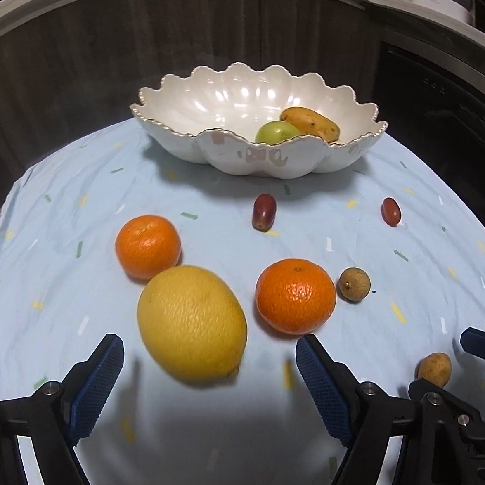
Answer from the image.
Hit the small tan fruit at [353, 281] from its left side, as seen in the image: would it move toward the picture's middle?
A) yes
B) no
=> B
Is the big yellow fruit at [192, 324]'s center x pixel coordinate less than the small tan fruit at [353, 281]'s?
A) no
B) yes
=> B
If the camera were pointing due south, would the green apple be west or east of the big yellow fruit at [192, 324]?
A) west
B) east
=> A
